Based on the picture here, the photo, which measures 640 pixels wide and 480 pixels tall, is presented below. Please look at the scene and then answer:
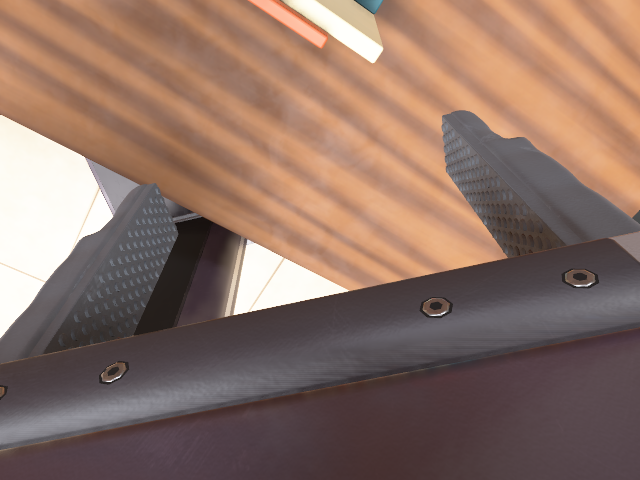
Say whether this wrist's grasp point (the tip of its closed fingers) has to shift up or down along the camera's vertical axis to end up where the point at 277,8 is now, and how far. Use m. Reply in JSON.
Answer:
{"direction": "up", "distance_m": 0.137}

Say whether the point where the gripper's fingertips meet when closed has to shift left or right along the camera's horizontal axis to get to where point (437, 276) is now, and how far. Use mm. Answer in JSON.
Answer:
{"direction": "right", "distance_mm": 26}

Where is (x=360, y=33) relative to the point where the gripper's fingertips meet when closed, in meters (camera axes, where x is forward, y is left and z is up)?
(0.160, -0.036, 0.127)

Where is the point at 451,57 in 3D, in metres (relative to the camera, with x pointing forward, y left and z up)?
(0.519, -0.145, 0.202)

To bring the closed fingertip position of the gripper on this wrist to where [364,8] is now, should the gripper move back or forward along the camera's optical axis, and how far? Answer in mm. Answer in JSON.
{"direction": "forward", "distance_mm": 264}

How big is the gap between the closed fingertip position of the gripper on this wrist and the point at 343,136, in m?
0.383

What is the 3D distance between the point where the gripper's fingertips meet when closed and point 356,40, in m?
0.207

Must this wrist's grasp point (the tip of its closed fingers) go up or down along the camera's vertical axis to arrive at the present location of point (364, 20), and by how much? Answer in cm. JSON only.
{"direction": "up", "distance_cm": 15.9}

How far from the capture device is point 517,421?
0.050 meters

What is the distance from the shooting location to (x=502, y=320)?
64mm

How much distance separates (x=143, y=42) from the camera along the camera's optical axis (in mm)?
496

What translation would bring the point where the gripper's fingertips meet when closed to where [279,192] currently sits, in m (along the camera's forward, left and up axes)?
(0.396, 0.043, 0.034)

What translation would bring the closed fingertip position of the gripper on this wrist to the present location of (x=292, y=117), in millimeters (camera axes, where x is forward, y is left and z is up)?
(356, 25, 116)

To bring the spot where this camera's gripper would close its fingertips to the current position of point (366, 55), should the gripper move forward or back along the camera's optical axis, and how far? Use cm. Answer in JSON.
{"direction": "forward", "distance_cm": 16.9}

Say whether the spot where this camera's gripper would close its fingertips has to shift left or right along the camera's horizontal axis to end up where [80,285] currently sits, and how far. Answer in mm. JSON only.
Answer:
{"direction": "left", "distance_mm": 57}

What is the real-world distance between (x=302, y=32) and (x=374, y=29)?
82mm

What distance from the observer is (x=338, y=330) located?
0.070 meters

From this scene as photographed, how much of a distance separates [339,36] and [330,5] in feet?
0.090

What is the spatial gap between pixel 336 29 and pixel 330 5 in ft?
0.079

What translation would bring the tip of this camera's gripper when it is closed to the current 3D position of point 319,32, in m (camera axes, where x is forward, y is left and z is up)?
(0.152, -0.006, 0.124)
